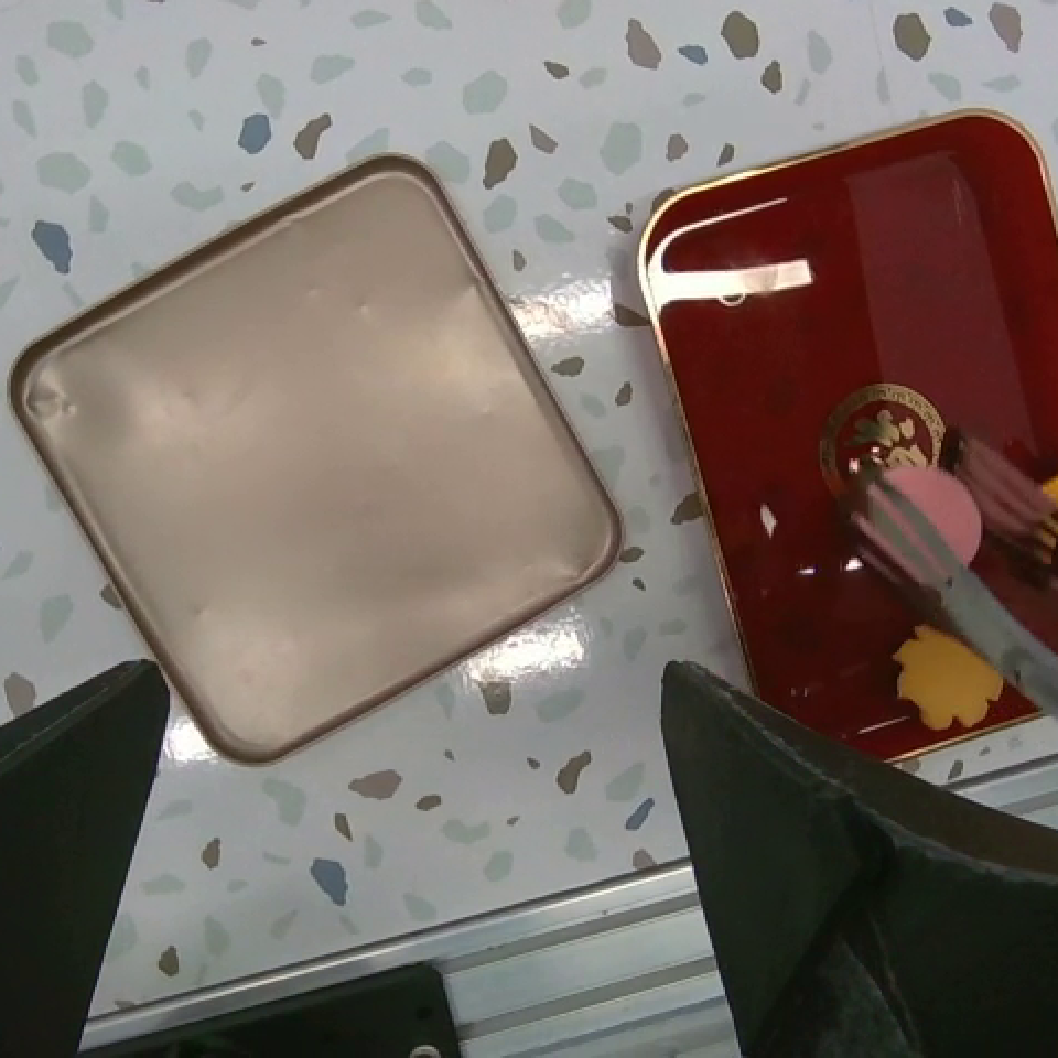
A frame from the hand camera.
(1) In a list sorted by decreasing x-coordinate, would an object exactly at the image centre come after or before the tan square lid? Return JSON.
Solution: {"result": "before"}
(2) After mirroring the image left-to-right, is the tan square lid on the left or right side? Return JSON.
Solution: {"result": "right"}
